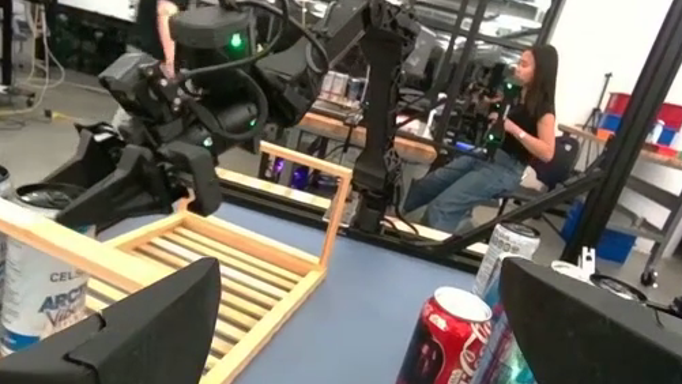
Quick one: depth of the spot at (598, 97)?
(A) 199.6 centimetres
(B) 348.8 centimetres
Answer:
B
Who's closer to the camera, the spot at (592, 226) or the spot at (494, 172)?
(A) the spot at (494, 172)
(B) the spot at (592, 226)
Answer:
B
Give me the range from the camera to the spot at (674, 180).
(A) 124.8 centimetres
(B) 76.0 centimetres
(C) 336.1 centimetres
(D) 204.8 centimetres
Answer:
C
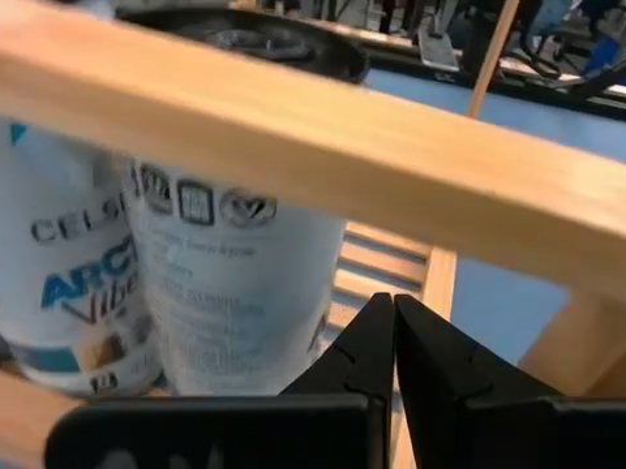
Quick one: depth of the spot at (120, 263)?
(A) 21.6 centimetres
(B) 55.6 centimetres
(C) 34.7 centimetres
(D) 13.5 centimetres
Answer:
D
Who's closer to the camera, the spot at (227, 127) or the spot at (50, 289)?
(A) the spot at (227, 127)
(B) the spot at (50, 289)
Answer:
A
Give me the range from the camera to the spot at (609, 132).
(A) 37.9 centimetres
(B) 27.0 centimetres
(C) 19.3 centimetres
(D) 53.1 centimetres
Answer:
D
